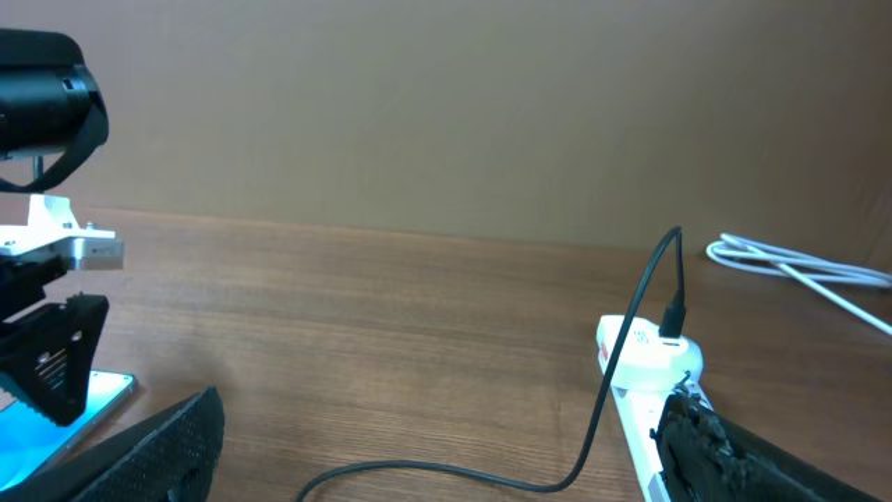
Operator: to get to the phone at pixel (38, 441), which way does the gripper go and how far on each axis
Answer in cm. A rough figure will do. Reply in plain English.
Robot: For the tool tip to get to the phone at pixel (38, 441), move it 26 centimetres left, 16 centimetres down and 14 centimetres forward.
